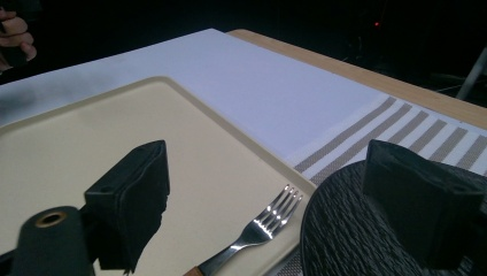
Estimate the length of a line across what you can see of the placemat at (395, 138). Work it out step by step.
Actual size: about 20.6 cm
Edge pixels: (313, 143), (479, 133)
Size in the image = sqrt((479 - 313)^2 + (143 - 133)^2) = 166 px
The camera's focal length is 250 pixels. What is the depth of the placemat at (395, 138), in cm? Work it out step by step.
Distance = focal length * actual size / size in the image = 250 * 20.6 / 166 = 31.0 cm
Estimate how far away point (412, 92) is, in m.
0.404
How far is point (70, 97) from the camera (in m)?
0.423
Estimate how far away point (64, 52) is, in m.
0.605
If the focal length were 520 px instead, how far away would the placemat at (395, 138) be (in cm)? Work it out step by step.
Distance = focal length * actual size / size in the image = 520 * 20.6 / 166 = 64.5 cm
